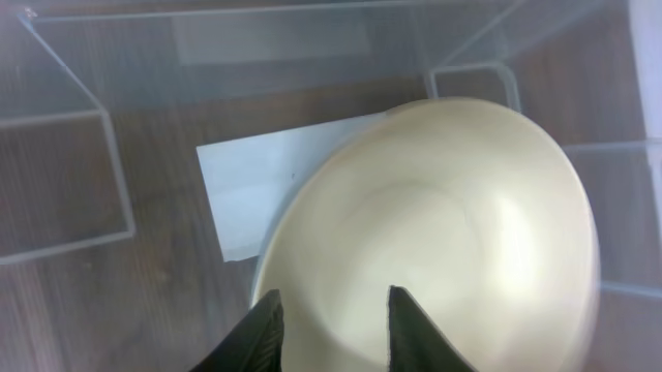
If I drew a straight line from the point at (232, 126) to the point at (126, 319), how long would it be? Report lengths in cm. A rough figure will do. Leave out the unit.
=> 13
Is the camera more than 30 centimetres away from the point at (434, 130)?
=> no
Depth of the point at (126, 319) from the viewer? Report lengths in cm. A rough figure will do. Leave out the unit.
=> 19
